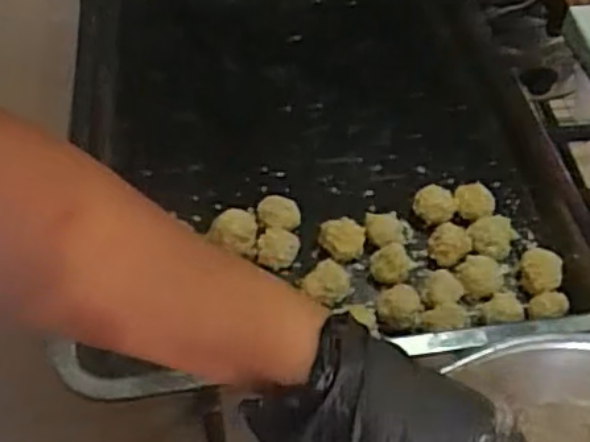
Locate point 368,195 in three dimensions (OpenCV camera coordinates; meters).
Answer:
(0.063, -0.022, 0.645)

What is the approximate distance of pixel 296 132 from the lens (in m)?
0.71

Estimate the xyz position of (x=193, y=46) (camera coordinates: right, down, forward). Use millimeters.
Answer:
(-106, -183, 807)

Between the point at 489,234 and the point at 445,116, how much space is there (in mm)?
146

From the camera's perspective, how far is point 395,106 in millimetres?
720

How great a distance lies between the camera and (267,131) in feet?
2.35

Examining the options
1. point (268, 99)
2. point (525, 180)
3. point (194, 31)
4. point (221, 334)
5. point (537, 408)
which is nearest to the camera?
point (221, 334)

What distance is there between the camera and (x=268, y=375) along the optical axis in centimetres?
31.7

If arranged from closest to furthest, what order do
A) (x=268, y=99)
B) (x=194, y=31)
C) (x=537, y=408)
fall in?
(x=537, y=408)
(x=268, y=99)
(x=194, y=31)

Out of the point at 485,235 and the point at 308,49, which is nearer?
the point at 485,235

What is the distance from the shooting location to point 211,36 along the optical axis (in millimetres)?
830

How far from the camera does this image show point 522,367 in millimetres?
422

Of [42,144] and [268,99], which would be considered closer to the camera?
[42,144]

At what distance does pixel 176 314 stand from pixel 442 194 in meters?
0.35

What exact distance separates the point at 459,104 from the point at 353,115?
10.2 cm

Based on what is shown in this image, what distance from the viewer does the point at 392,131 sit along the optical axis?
69.4 cm

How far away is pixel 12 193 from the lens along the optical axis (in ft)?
1.07

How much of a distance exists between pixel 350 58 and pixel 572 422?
0.46 meters

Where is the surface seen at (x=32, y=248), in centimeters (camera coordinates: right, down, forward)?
(-10.6, 1.1, 32.2)

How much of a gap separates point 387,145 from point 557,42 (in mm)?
596

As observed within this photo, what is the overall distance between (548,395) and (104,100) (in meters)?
0.47

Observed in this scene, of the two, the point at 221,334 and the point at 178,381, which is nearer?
the point at 221,334

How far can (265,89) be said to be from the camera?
0.75 meters
